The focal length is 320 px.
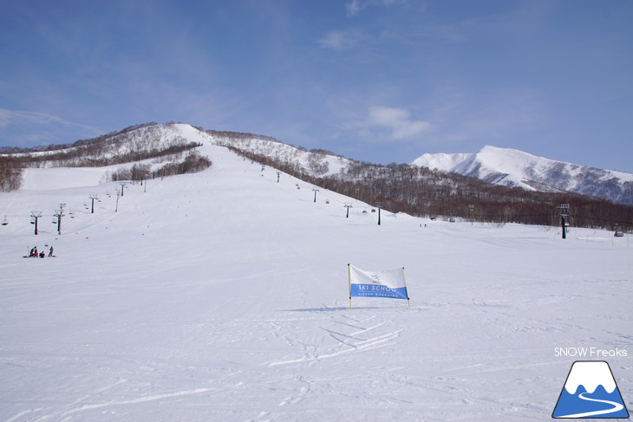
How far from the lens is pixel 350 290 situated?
473 inches

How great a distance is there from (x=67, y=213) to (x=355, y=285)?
68.1 metres

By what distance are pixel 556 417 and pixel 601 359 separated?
10.3ft

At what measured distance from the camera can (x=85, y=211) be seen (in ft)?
205

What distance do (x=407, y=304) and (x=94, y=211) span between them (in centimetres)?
6931

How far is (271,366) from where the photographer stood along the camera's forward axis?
6602 millimetres

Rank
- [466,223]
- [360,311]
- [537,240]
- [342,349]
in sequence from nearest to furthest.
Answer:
[342,349], [360,311], [537,240], [466,223]

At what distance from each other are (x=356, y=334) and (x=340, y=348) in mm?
1275

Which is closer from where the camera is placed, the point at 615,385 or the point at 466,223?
the point at 615,385

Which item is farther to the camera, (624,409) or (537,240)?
(537,240)

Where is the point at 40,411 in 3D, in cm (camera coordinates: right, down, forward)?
(-417, 303, 485)

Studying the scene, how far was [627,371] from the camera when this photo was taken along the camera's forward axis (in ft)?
19.2

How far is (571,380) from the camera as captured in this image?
16.8 ft

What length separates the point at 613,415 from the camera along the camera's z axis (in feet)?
14.8

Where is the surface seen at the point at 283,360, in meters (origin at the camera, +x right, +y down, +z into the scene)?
(-0.70, 3.24, 6.94)

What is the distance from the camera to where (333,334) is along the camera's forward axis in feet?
28.9

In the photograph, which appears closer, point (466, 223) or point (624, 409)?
point (624, 409)

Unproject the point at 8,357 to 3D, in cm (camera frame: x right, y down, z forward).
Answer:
(-680, 323, 708)

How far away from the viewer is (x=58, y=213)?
59125 mm

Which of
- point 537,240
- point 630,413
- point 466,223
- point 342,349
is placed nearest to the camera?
point 630,413

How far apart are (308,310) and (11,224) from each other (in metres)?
66.2

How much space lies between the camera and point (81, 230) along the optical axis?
50.1 meters

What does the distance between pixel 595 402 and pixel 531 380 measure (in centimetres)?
99
